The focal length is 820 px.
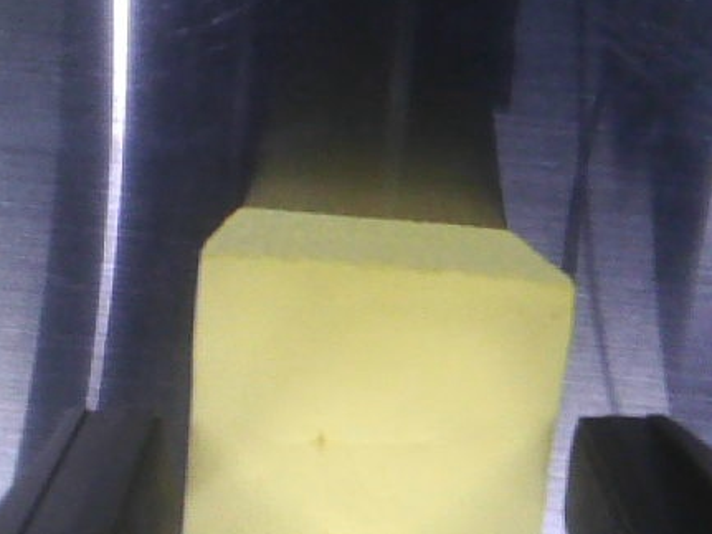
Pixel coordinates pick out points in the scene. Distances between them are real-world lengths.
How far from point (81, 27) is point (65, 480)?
110 millimetres

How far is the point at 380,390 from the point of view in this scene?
124mm

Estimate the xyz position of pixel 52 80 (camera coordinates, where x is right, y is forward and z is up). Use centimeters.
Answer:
(-6.3, 17.1, 3.9)

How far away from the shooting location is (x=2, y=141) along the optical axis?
17.3cm

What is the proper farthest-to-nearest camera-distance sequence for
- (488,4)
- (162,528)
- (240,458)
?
1. (488,4)
2. (240,458)
3. (162,528)

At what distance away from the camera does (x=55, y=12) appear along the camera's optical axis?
16.8 centimetres

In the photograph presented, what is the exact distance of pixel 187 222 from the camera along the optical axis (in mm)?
177

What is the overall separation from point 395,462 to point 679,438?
0.139 ft

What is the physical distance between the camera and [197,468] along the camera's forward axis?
0.411 feet

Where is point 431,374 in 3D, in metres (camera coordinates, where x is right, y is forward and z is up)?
(0.011, 0.124, -0.016)

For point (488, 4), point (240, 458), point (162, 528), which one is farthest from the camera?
point (488, 4)

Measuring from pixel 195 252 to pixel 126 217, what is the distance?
16 millimetres

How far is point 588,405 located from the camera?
0.605 feet

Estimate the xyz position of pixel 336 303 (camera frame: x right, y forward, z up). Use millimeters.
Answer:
(-3, 122, -5)

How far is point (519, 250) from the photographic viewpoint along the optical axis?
14.9 cm

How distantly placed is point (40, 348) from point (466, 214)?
0.098 meters

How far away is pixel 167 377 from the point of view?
0.184 meters

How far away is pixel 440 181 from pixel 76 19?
8.2 cm

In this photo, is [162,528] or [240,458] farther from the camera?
[240,458]

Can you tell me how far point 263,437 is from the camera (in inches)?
4.91

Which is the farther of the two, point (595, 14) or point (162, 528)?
point (595, 14)
